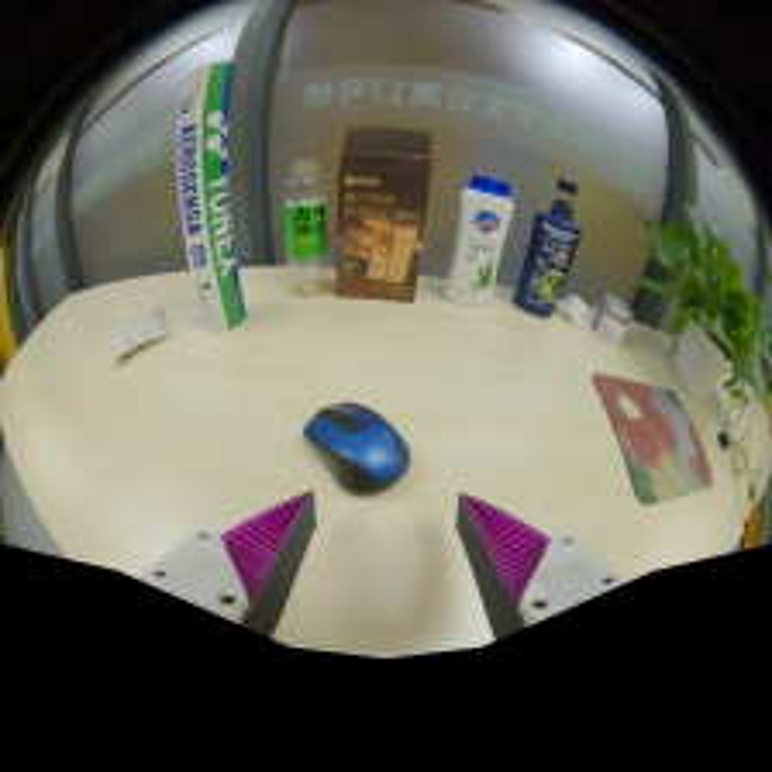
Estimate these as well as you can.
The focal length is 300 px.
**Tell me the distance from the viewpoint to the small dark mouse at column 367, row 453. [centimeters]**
Depth: 21.2 centimeters.

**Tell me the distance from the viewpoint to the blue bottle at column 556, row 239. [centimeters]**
Depth: 35.4 centimeters.

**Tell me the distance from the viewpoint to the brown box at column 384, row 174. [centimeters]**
Depth: 30.7 centimeters.

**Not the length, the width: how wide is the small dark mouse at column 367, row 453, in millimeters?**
Around 55 millimeters, I'd say.

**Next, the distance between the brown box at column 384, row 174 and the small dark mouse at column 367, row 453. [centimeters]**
It's about 32.5 centimeters.

